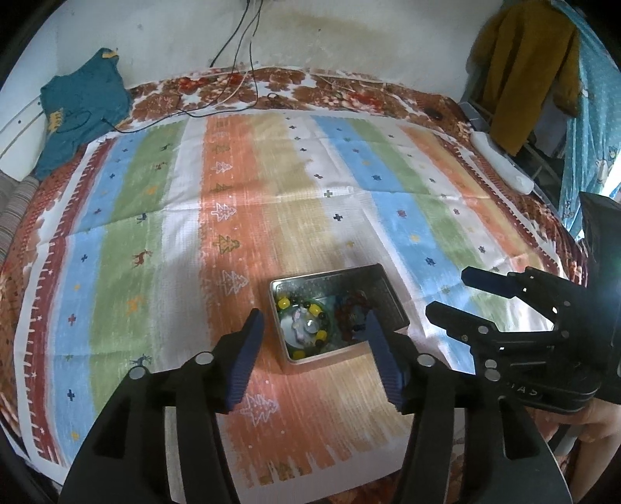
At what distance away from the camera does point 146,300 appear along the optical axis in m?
0.254

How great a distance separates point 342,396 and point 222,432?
0.139 m

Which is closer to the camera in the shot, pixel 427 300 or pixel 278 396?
pixel 278 396

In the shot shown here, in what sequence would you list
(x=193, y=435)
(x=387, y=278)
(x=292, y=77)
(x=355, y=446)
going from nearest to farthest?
(x=193, y=435)
(x=355, y=446)
(x=387, y=278)
(x=292, y=77)

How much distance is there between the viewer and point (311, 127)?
1.972 ft

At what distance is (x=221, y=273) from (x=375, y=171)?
1.343 feet

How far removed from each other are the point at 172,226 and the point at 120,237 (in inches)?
4.01

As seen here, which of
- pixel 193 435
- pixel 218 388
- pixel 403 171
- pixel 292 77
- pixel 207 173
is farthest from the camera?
pixel 292 77

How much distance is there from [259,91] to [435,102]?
33.30 inches

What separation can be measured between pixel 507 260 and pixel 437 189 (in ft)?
0.862

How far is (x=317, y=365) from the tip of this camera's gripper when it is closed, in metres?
0.134

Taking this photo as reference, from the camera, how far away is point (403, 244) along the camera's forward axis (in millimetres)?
403

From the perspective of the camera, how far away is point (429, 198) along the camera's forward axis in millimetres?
511

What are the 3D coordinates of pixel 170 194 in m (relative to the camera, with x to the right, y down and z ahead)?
(-0.264, -0.114, 0.370)

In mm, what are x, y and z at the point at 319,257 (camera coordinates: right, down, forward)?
(7, 3, 359)

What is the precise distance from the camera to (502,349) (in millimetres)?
96

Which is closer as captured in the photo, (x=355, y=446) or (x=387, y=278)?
(x=355, y=446)

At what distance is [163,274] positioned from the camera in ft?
0.926

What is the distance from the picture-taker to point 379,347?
0.314 feet

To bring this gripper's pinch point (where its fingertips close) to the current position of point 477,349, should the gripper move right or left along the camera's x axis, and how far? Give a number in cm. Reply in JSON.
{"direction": "right", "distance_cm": 9.2}

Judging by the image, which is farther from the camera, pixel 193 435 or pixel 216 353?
pixel 216 353

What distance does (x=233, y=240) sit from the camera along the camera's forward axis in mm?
342

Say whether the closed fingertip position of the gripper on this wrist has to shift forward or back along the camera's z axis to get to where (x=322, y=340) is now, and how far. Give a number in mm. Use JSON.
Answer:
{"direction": "forward", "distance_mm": 139}

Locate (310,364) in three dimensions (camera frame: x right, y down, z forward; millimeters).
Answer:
(-4, 106, 217)

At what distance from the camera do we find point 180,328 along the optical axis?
0.244 metres

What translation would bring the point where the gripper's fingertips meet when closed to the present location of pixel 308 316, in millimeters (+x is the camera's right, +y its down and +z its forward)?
(-7, 41, 162)

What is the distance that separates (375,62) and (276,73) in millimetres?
473
